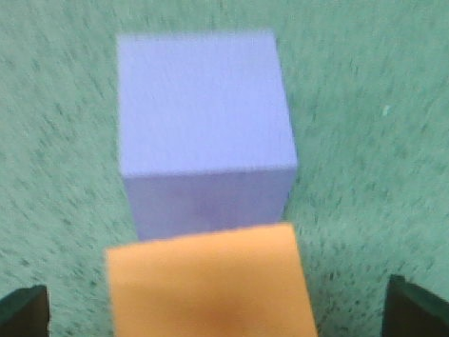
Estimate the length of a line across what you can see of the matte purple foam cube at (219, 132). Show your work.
Physical size ≈ 6.0 cm
Opposite edges: (118, 138), (291, 129)
Size in pixels = √((291 − 118)² + (138 − 129)²) = 173 px
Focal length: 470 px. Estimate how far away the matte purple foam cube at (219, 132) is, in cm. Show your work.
Distance = focal length × physical size ÷ size in pixels = 470 × 6.0 ÷ 173 = 16.3 cm
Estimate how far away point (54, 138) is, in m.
0.232
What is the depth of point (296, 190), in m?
0.222
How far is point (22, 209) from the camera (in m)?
0.213
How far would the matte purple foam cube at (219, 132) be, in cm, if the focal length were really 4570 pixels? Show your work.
Distance = focal length × physical size ÷ size in pixels = 4570 × 6.0 ÷ 173 = 158.5 cm
